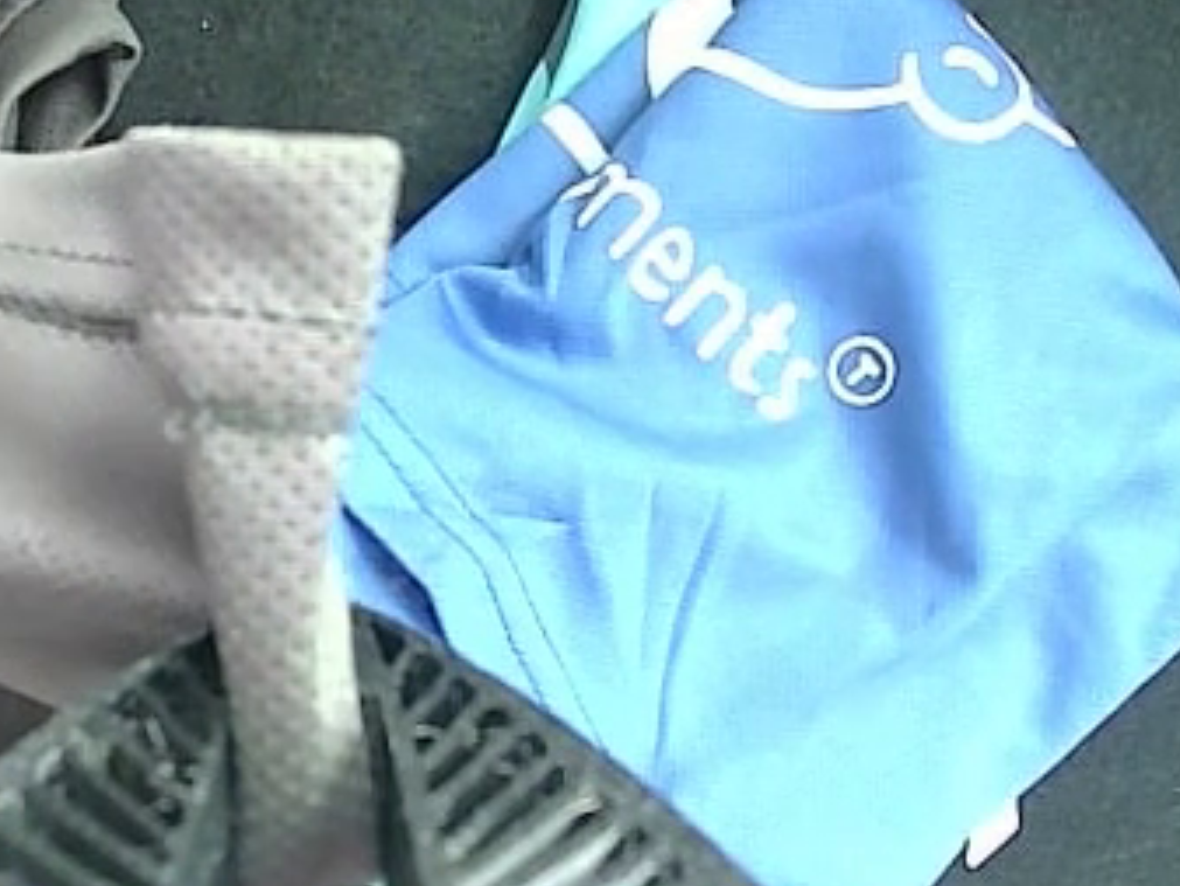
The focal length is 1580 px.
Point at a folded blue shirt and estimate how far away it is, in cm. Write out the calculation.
Pixel: (842, 439)
Edges: (505, 142), (1095, 726)
Size in pixels = sqrt((1095 - 505)^2 + (726 - 142)^2) = 830 px
True size: about 16.1 cm
Distance = focal length * true size / size in pixels = 1580 * 16.1 / 830 = 30.6 cm
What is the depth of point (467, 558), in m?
0.27
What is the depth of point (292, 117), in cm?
30.6
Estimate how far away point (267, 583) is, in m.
0.12
